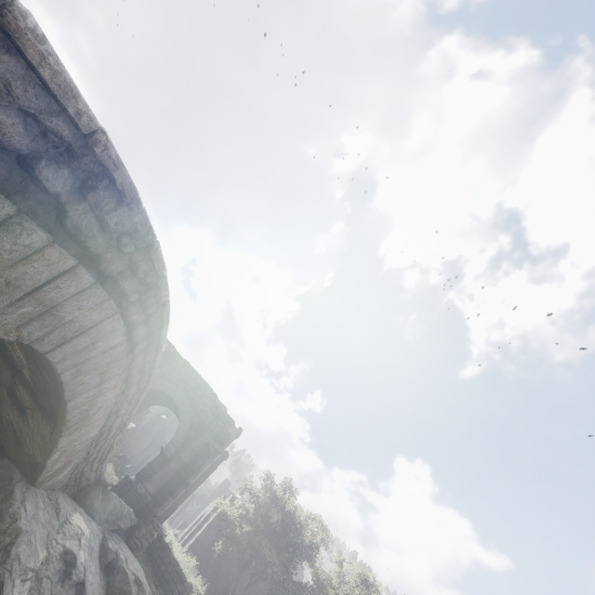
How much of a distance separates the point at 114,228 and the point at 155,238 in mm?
519

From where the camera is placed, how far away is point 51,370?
4527mm

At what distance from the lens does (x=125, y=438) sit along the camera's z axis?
1174 inches

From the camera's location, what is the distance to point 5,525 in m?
5.07

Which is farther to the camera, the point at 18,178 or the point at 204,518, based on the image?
the point at 204,518

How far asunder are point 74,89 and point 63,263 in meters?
1.52

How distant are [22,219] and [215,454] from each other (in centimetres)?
1632

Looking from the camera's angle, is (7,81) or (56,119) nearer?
(7,81)

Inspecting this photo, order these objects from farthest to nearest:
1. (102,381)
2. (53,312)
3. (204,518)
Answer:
(204,518) → (102,381) → (53,312)

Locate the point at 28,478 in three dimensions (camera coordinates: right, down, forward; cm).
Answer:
(-531, 357, 587)

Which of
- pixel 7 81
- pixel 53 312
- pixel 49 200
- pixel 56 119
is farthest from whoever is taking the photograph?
pixel 53 312

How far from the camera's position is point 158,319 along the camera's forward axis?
4.88 metres

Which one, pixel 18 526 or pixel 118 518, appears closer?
pixel 18 526

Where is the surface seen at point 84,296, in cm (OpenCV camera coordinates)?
(-233, -2, 325)

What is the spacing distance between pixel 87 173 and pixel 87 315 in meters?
1.81

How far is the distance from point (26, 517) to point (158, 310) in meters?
4.65

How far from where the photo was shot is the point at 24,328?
9.67ft

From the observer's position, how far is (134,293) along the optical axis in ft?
12.9

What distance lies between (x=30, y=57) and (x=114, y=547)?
38.1ft

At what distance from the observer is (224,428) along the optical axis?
16562 mm

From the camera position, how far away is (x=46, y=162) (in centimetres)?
212

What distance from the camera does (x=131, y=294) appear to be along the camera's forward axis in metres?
3.90

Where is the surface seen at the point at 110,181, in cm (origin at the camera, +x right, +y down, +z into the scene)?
(-162, -100, 258)
